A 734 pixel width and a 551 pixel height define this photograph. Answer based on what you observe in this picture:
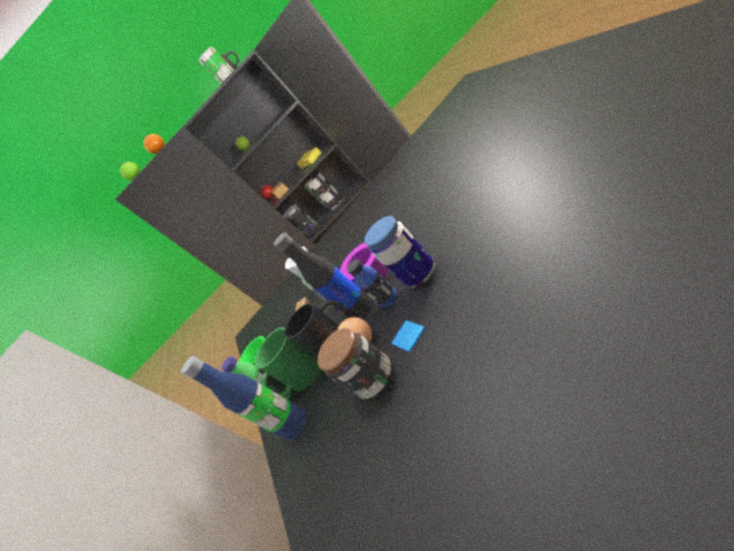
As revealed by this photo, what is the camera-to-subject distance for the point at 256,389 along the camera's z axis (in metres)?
0.641

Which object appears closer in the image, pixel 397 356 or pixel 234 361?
pixel 397 356

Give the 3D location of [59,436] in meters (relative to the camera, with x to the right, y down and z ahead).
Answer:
(-0.627, 0.328, 0.772)

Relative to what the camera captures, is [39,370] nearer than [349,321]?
No

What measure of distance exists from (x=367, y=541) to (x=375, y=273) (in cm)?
41.4

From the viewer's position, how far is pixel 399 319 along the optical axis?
27.40 inches

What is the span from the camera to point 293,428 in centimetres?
67.5

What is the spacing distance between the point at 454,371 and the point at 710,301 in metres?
0.294

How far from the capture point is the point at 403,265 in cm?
68.1

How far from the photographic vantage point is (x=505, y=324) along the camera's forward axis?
53.3 centimetres

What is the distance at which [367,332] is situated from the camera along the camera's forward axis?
26.94 inches

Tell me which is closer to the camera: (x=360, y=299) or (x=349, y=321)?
(x=349, y=321)

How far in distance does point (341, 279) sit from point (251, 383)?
247 millimetres

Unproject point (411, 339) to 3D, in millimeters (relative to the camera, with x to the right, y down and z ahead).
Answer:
(74, 107, 635)

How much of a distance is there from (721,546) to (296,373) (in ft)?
1.986

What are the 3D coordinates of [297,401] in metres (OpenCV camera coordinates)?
(-0.137, 0.248, 0.750)

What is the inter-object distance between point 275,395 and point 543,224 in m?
0.535

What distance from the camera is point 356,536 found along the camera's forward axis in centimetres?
48.3

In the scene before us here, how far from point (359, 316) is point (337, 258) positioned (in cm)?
30.2

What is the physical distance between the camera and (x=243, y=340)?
1.121m

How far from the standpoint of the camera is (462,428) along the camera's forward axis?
477 mm
